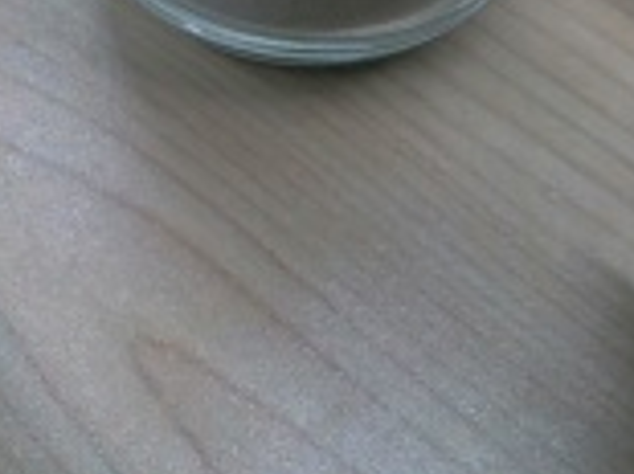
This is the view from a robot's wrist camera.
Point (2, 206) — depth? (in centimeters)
8.1 cm
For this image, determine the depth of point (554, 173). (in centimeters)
9.2 cm
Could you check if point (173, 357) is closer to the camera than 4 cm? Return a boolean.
false
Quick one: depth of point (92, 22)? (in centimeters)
9.1 cm
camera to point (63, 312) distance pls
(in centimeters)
7.8 cm
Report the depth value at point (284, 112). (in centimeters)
9.0 cm
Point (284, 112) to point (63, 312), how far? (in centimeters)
3.0 cm
